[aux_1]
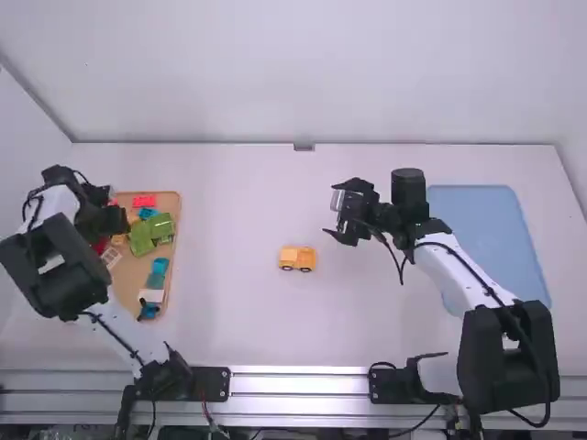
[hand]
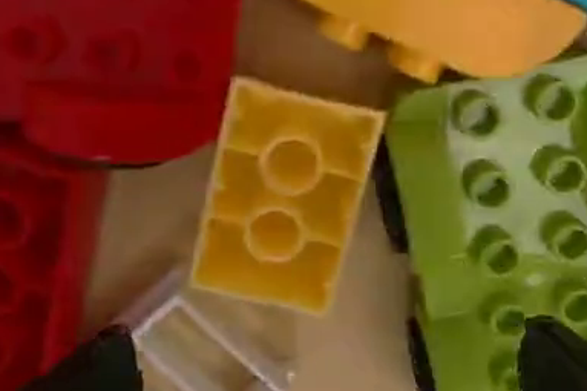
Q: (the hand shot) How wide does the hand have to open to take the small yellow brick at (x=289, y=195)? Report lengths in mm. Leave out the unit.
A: 32
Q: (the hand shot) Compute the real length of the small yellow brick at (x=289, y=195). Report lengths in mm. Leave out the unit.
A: 47
